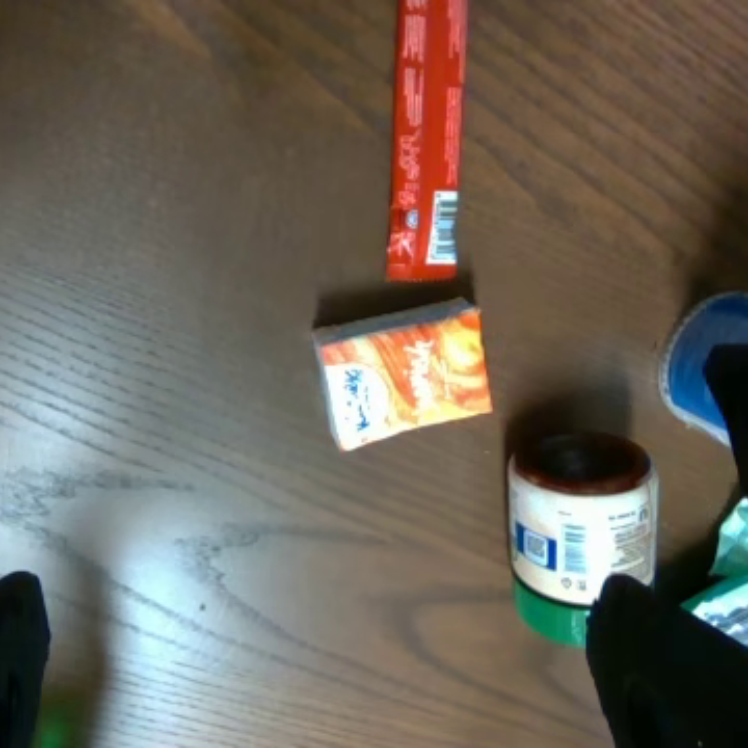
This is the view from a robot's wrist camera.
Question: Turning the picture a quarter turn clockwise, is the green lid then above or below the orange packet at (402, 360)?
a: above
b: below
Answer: b

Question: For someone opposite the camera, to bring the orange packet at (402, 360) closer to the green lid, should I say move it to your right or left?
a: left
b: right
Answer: a

